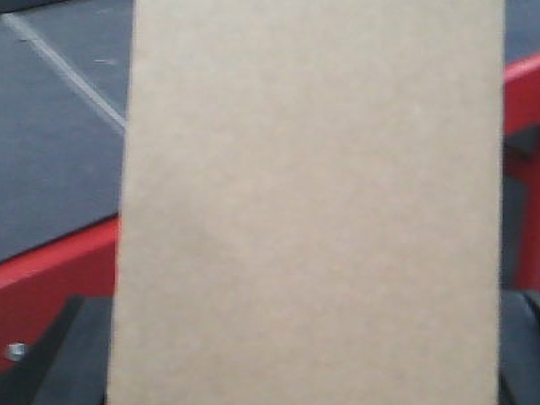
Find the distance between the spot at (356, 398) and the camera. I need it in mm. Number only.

88

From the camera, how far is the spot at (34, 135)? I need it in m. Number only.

0.875

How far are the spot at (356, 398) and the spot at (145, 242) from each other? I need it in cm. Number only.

3.4

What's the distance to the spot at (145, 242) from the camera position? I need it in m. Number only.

0.089

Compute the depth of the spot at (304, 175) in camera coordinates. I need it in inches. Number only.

3.4

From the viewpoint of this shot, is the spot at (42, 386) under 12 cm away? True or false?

True.

